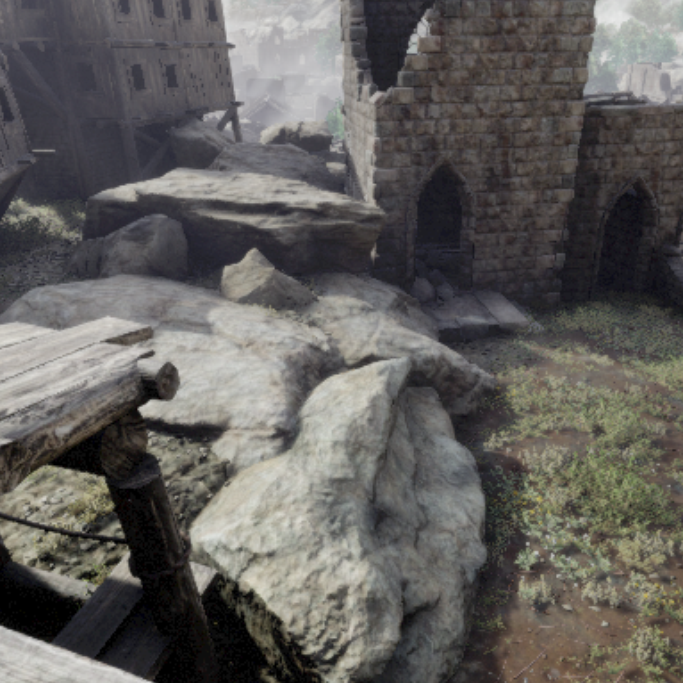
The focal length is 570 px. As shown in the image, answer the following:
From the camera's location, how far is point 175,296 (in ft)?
38.9

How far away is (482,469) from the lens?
1023 cm

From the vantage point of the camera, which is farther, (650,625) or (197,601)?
(650,625)

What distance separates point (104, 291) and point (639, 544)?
1046 centimetres

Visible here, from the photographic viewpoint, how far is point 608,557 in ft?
26.5

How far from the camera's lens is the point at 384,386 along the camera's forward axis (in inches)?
360

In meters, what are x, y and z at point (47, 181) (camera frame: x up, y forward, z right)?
(6.72, 23.45, -12.18)

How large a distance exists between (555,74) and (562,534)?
40.5ft

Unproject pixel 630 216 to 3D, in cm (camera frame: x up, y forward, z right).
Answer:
(464, 2050, 1063)

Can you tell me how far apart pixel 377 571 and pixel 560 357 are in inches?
367

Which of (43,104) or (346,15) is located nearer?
(346,15)

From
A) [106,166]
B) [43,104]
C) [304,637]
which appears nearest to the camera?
[304,637]

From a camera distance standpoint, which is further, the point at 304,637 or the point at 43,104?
the point at 43,104

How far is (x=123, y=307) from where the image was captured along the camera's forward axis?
11.0 meters

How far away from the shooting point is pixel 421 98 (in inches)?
587

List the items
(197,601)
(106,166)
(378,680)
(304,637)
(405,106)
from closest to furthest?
(197,601), (304,637), (378,680), (405,106), (106,166)

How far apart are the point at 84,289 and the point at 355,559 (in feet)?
27.8

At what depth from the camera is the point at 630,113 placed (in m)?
16.9

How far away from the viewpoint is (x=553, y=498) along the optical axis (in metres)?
9.21

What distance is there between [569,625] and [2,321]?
1137 cm

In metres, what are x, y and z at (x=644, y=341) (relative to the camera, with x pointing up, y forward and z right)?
(0.05, 15.22, 8.15)

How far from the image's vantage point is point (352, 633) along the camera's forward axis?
5813mm

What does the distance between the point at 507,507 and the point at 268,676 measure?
4.46m
